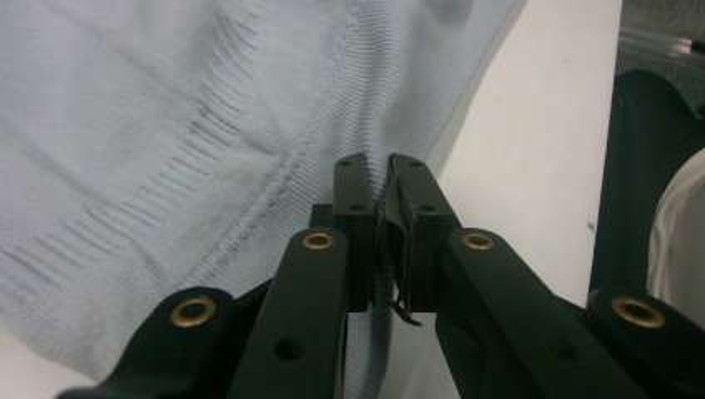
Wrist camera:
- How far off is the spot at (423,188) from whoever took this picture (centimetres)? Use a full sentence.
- Seen from the camera, the spot at (423,188) lies at a depth of 9.0 cm.
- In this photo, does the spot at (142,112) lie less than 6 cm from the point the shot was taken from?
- no
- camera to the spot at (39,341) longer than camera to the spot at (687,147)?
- no
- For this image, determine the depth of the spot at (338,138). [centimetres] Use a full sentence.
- In camera coordinates, the spot at (338,138) has a depth of 11.7 cm.
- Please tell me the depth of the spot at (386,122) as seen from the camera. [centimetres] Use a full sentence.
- Looking through the camera, the spot at (386,122) is about 11.4 cm away.
